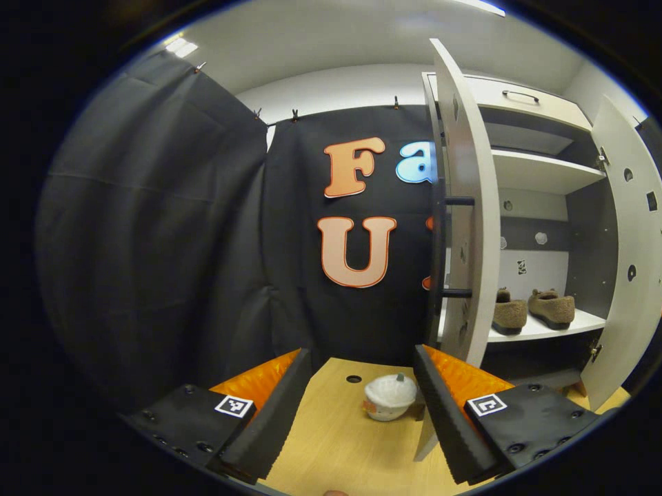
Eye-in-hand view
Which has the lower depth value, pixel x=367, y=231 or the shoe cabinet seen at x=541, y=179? the shoe cabinet seen at x=541, y=179
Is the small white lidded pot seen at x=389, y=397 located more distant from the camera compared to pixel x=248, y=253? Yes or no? no
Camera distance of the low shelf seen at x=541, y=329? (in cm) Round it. around 29 centimetres
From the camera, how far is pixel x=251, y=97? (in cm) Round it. around 125 centimetres
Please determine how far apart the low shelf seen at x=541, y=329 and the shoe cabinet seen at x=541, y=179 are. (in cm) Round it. around 51 centimetres
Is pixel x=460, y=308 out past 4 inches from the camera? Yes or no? yes
